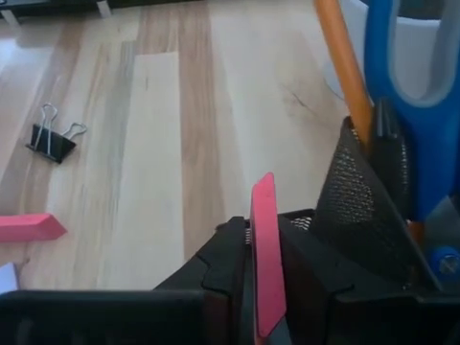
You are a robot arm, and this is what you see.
In this image, the depth of the upright pink eraser near (264, 251) is roughly 4 inches.
The estimated depth of the organizer near (372, 225) from the camera is 4 inches.
The organizer near (372, 225) is positioned to the gripper's right.
